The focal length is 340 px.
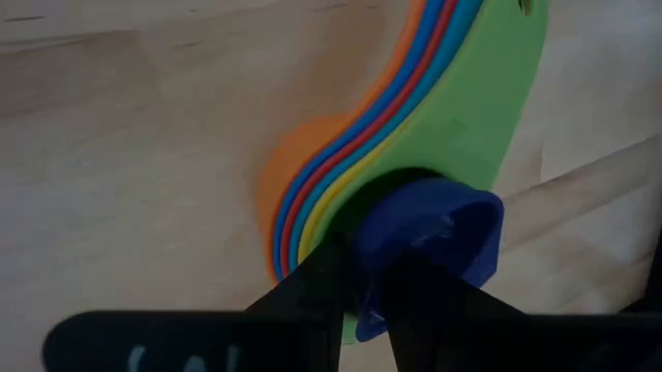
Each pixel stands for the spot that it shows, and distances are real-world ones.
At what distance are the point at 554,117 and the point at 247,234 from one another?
0.202 metres

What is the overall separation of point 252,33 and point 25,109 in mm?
84

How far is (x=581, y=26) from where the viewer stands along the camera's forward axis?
0.196 metres

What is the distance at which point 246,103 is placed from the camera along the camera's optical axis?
141 millimetres

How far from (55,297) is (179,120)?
0.091 meters

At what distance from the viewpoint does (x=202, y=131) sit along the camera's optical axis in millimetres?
138

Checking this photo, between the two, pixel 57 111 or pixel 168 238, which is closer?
pixel 57 111

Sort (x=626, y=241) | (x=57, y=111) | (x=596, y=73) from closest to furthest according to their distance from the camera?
(x=57, y=111) < (x=596, y=73) < (x=626, y=241)

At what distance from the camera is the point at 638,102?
24.0 cm

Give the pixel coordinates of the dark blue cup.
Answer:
(434,243)

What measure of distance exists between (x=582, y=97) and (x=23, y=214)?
302mm

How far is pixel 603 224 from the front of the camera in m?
0.278

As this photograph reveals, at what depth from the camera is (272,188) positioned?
6.22 inches

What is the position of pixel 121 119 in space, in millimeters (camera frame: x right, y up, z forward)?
(-80, 26, 126)

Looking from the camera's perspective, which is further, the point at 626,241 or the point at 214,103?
the point at 626,241

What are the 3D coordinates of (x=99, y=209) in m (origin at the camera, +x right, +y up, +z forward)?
(-0.094, -0.008, 0.134)

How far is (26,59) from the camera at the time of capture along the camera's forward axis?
110 mm

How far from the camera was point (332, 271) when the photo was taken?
7.5 cm
